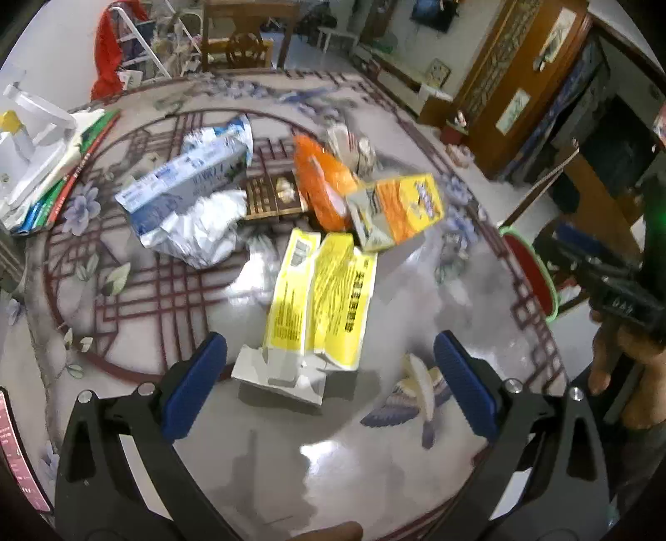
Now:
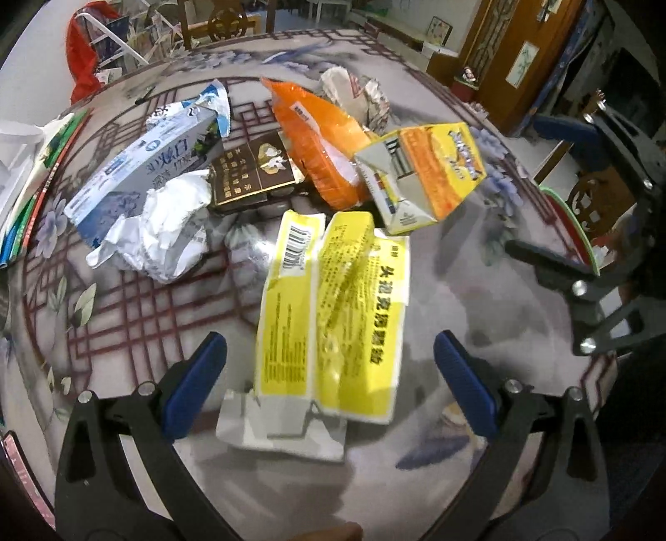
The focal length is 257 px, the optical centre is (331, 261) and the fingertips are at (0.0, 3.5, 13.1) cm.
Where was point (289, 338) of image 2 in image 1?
[291, 311]
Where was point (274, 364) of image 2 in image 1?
[280, 327]
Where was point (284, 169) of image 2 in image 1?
[294, 199]
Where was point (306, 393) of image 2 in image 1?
[300, 350]
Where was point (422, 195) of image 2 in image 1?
[387, 227]
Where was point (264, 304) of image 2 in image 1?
[277, 287]
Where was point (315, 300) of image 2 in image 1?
[311, 288]
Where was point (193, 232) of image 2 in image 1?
[227, 234]
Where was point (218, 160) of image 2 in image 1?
[245, 184]
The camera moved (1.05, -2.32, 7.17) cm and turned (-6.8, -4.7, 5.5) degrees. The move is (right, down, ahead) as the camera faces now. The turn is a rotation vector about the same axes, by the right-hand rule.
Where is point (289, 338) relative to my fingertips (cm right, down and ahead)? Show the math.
Same point in image 1: (291, 311)
Lens distortion: small
Corrected for the turn = (291, 311) rotated by (6.8, 4.7, -5.5) degrees = (316, 282)
Disparity in y = 282 - 338 = -56 px
Pixels from centre = 282 - 261 = 21 px
Depth = (focal length * move down - pixels from centre * move ahead) / disparity = (257 * (-2.32) - 21 * 7.17) / (-56) = (-596.24 - 150.57) / (-56) = -746.81 / (-56) = 13.3 cm
Right of the camera ≈ -2.3 cm
Down from the camera ≈ 4.2 cm
Offset = (right, down, depth) - fingertips = (-2.3, 4.2, 13.3) - (0.0, 3.5, 13.1) = (-2.3, 0.7, 0.2) cm
Is that point where the fingertips would close? maybe
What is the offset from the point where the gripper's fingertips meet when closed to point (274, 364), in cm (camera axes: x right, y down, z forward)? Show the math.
Same point in image 1: (280, 327)
Lens distortion: small
Corrected for the turn = (280, 327) rotated by (6.8, 4.7, -5.5) degrees = (307, 298)
Disparity in y = 298 - 364 = -66 px
Pixels from centre = 298 - 261 = 37 px
Depth = (focal length * move down - pixels from centre * move ahead) / disparity = (257 * (-2.32) - 37 * 7.17) / (-66) = (-596.24 - 265.29) / (-66) = -861.53 / (-66) = 13.1 cm
Right of the camera ≈ -3.1 cm
Down from the camera ≈ 5.7 cm
Offset = (right, down, depth) - fingertips = (-3.1, 5.7, 13.1) - (0.0, 3.5, 13.1) = (-3.1, 2.2, 0.0) cm
Is that point where the fingertips would close? no
